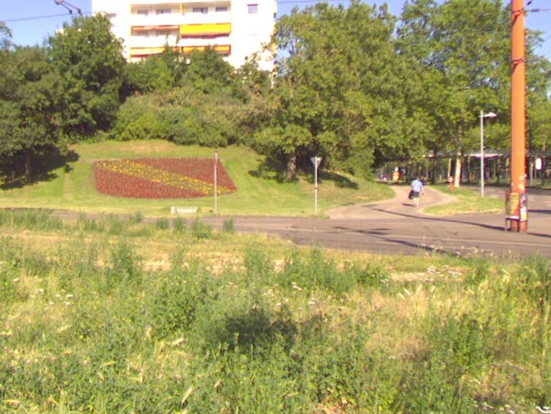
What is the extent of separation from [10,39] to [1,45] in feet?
1.28

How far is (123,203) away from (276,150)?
50.9ft

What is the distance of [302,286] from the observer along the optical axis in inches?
365

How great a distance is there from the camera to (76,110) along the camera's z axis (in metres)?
50.2

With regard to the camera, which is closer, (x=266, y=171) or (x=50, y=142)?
(x=50, y=142)

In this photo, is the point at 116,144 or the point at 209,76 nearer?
the point at 116,144

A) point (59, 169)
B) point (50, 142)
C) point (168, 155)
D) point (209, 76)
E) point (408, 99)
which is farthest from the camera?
point (408, 99)

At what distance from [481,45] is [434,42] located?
16.3 ft

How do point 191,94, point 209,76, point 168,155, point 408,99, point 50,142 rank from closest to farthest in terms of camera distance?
point 50,142
point 168,155
point 191,94
point 209,76
point 408,99

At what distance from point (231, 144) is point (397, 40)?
28083 millimetres

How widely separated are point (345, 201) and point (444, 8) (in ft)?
122

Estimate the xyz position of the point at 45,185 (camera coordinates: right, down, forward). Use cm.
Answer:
(-1495, -135, 4525)

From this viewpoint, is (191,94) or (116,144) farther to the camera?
(191,94)

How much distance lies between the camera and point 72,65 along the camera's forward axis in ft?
166

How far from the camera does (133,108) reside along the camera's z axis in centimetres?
5349

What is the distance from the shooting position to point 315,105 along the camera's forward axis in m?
45.3

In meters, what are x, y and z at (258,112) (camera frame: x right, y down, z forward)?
(-1.33, -6.96, 54.73)

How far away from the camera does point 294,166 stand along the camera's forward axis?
1936 inches

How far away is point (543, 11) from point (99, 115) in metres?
33.3

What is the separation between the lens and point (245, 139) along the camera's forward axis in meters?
54.2

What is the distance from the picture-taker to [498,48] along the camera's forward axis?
242ft

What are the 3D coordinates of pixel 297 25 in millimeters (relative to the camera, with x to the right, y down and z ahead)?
(1382, -11511, 47522)

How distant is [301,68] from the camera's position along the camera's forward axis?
150 ft
